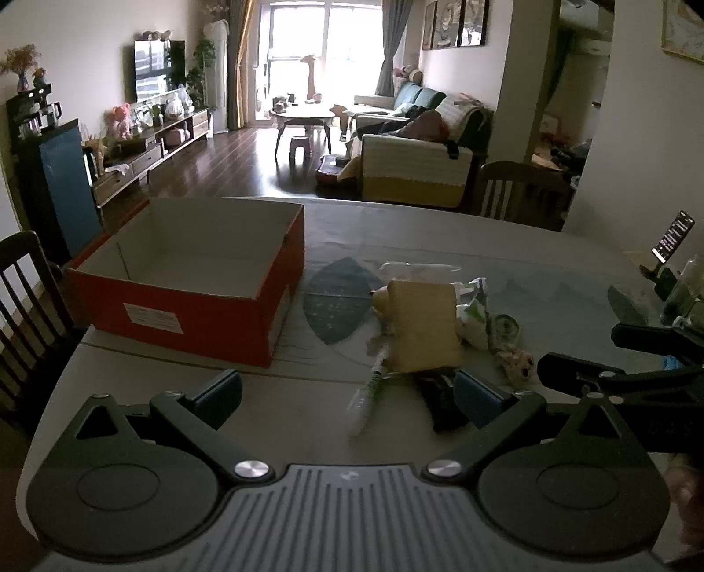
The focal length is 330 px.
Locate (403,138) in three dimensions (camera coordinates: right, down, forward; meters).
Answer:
(0.342, -0.976, 1.887)

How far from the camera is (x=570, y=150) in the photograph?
2998 mm

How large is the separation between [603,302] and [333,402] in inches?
22.69

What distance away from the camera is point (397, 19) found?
3333 mm

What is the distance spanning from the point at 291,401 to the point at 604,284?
69.3 cm

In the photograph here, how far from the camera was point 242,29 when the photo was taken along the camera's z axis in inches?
130.04

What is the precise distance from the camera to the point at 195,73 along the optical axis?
10.720 feet

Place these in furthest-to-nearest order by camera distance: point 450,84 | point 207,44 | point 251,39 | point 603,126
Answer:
point 251,39, point 207,44, point 450,84, point 603,126

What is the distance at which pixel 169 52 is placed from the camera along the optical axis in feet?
8.668

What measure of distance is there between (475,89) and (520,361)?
2513 millimetres

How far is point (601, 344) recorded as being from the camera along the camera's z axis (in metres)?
0.436

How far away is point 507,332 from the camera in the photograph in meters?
0.428

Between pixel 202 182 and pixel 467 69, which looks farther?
pixel 202 182

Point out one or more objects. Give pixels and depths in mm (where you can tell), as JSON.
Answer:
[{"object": "round table", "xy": [506, 247], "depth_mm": 643}, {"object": "open box", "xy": [188, 282]}, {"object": "television", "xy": [158, 68], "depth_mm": 2570}, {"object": "sofa", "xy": [418, 172], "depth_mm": 1970}]

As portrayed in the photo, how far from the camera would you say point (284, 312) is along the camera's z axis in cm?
41.8

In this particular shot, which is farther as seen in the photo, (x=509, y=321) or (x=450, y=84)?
(x=450, y=84)

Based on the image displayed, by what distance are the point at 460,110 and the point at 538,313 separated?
193.8 centimetres

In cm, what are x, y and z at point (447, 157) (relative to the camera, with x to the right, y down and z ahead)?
(62.3, -86.9, 189.6)
